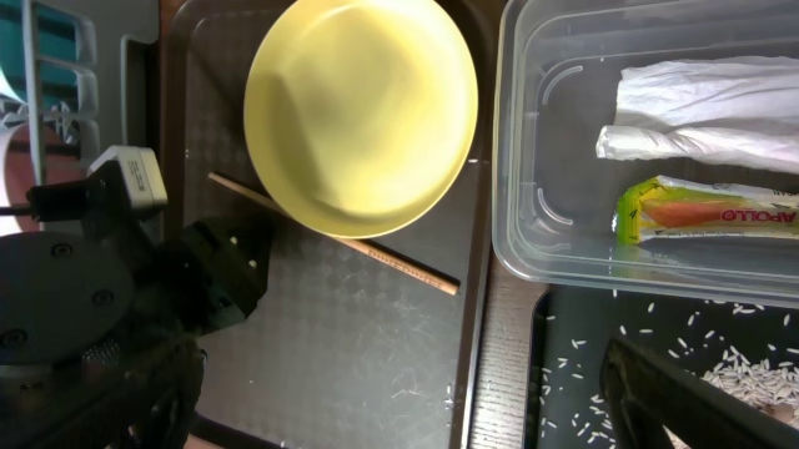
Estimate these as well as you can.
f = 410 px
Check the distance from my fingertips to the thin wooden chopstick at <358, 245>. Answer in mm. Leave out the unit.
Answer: 228
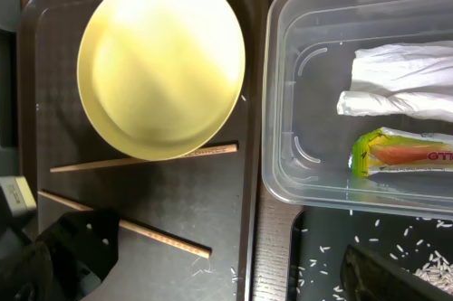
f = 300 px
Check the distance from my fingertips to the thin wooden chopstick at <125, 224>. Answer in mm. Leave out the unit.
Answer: 265
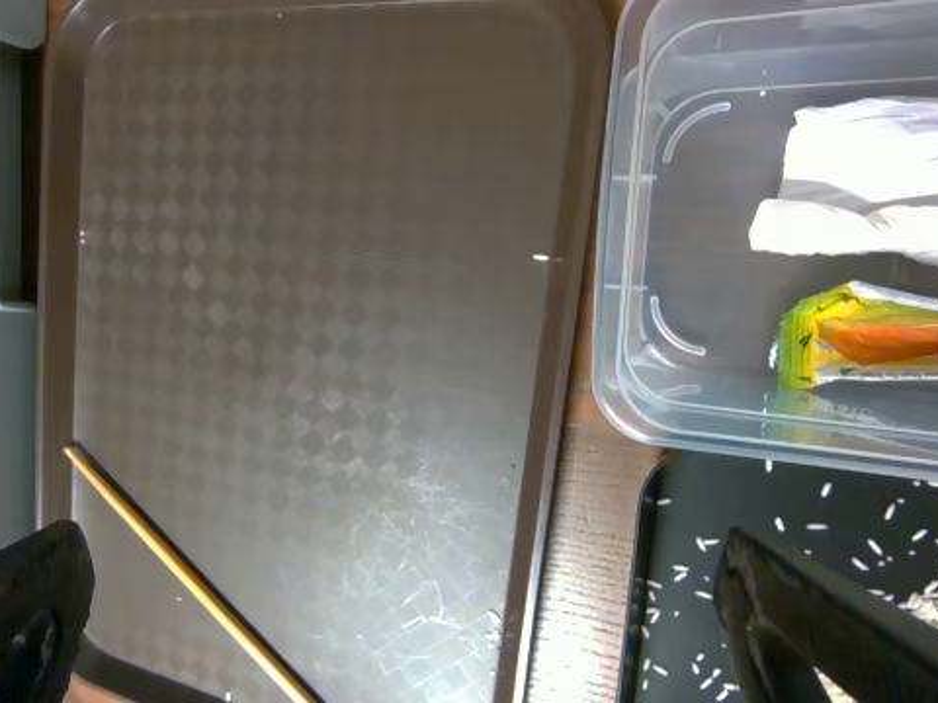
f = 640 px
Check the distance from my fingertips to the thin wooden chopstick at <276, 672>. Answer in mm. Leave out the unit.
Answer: 301
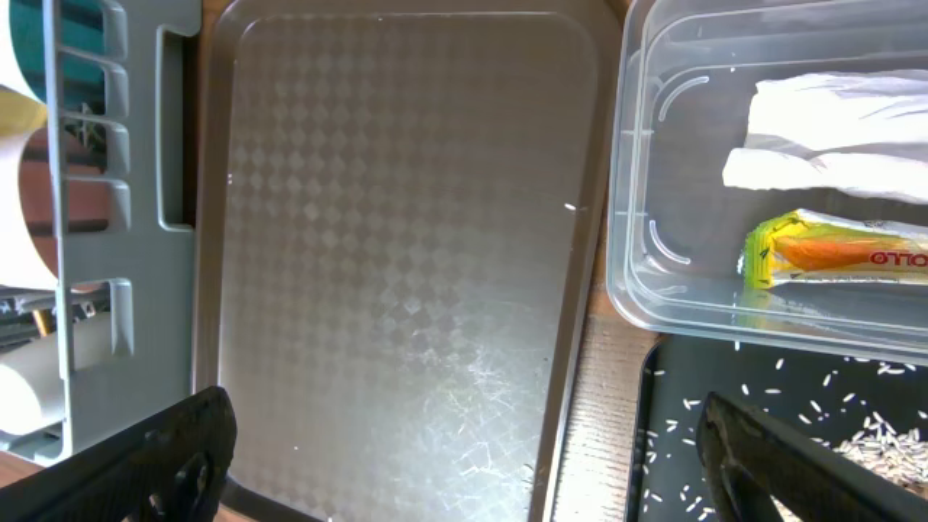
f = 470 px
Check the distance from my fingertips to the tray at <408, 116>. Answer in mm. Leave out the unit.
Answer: 255
